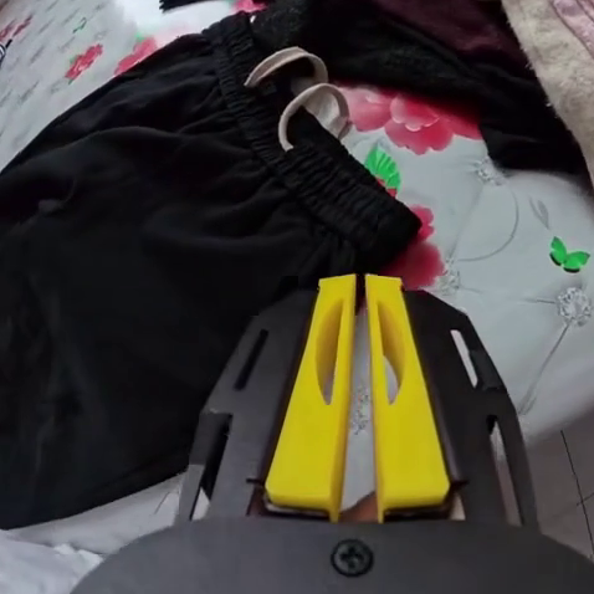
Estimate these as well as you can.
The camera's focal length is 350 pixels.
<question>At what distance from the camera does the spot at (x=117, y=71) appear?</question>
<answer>49.8 cm</answer>
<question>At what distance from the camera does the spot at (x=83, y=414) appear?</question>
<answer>35.5 cm</answer>
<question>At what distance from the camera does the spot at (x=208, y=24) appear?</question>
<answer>46.7 cm</answer>
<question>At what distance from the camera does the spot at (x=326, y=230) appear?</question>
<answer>31.6 cm</answer>
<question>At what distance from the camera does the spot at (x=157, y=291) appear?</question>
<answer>36.1 cm</answer>
